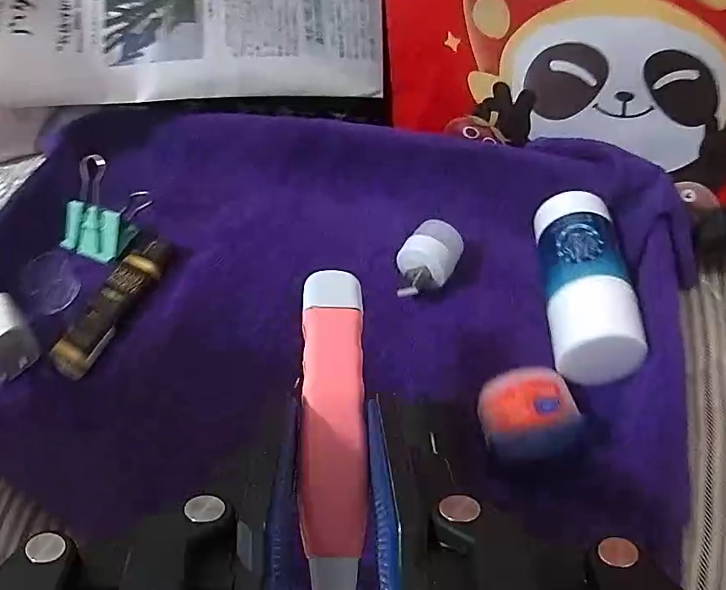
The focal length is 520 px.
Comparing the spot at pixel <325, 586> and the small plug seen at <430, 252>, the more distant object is the small plug seen at <430, 252>.
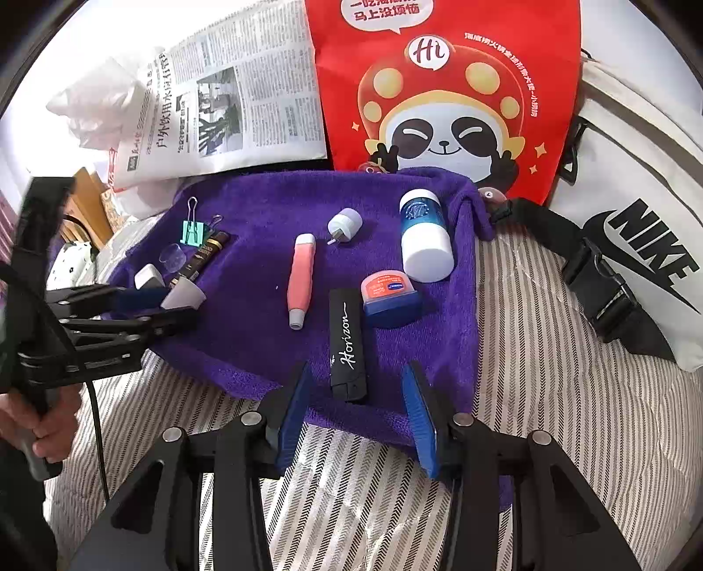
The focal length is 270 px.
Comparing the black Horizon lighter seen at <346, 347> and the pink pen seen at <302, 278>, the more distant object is the pink pen.
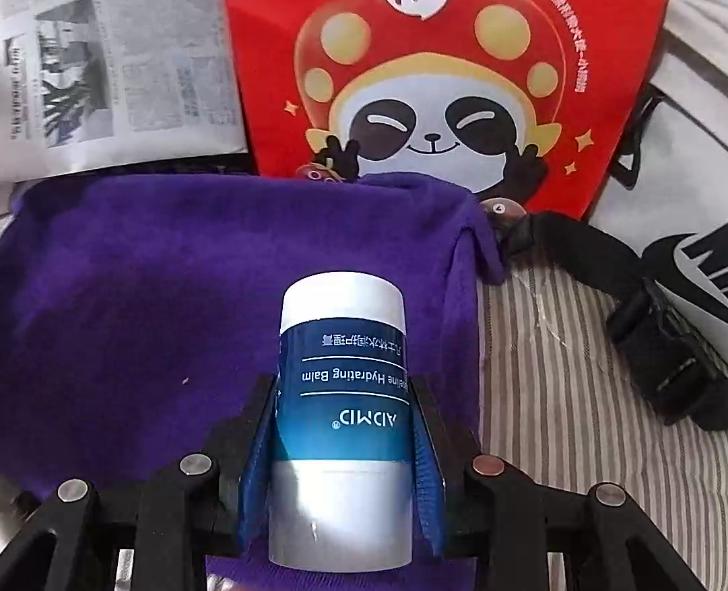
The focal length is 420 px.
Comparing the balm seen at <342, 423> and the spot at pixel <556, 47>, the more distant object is the spot at pixel <556, 47>.
